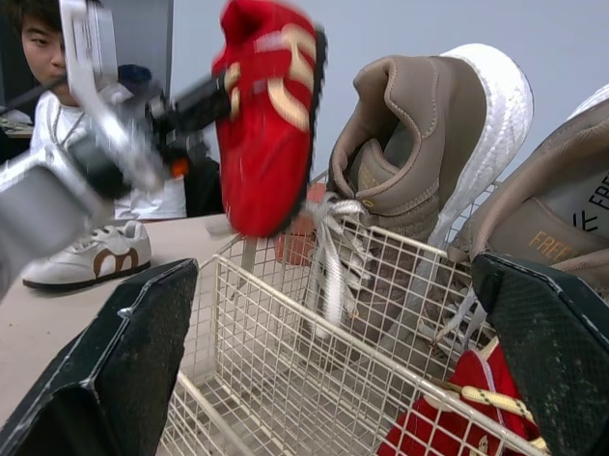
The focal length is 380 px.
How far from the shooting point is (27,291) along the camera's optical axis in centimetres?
44.8

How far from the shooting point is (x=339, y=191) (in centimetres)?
27.3

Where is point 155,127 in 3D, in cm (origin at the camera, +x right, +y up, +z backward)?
(-9.0, 6.1, -22.7)

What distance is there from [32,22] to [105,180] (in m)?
0.867

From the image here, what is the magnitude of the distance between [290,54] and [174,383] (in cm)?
17.2

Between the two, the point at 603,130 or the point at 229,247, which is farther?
the point at 229,247

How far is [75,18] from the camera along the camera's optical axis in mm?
188

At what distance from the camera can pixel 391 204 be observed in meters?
0.242

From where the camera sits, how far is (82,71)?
199 millimetres

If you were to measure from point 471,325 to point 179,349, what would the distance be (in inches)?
6.74

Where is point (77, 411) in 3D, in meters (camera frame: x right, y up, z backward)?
(-0.034, -0.028, -0.056)

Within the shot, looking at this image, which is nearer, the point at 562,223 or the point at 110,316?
the point at 110,316

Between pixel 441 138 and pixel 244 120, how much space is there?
115 millimetres

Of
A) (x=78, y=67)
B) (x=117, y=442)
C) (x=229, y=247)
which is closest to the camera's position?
(x=117, y=442)

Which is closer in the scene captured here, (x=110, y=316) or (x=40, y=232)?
(x=110, y=316)

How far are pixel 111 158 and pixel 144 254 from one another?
1.118ft

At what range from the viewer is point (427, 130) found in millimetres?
217

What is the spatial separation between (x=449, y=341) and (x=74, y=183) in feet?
0.809

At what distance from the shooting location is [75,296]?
1.486 feet

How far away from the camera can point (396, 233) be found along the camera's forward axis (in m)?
0.251

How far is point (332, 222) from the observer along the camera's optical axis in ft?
0.878

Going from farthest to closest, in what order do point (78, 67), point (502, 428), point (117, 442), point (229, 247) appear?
point (229, 247) > point (78, 67) > point (502, 428) > point (117, 442)

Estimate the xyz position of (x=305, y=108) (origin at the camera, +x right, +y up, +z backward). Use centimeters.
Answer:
(0.0, 6.7, -21.2)
